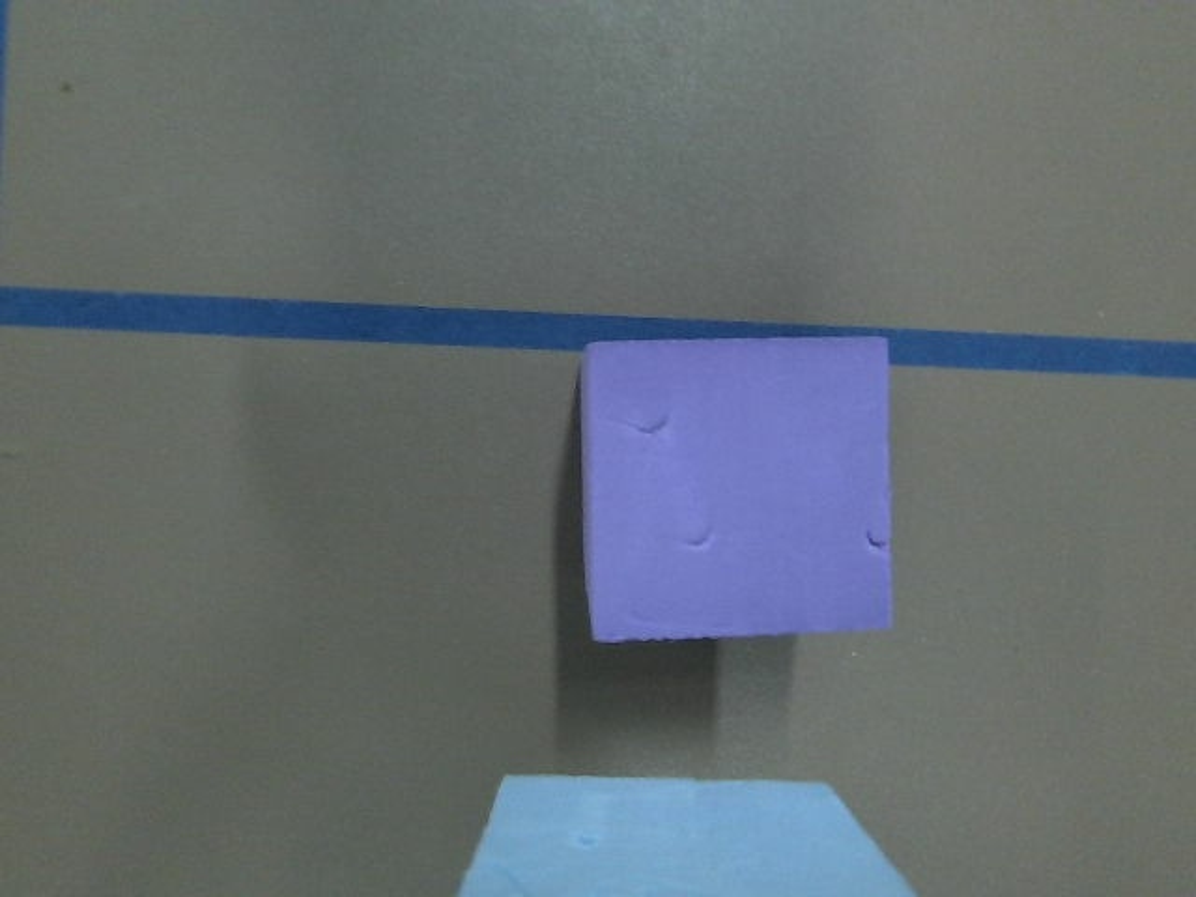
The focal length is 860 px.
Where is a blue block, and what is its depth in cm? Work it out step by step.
Location: (567, 836)
Opposite edges: (484, 836), (868, 836)
Size in the image = 868 - 484 = 384 px
Actual size ≈ 6.1 cm
Distance from the camera = focal length · actual size / size in the image = 860 · 6.1 / 384 = 13.7 cm
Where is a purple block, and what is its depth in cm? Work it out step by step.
Location: (737, 453)
Opposite edges: (583, 491), (887, 485)
Size in the image = √((887 - 583)² + (491 - 485)²) = 304 px
Actual size ≈ 6.1 cm
Distance from the camera = focal length · actual size / size in the image = 860 · 6.1 / 304 = 17.3 cm
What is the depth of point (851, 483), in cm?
17.4
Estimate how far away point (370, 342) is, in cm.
22.6
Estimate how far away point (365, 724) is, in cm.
22.9
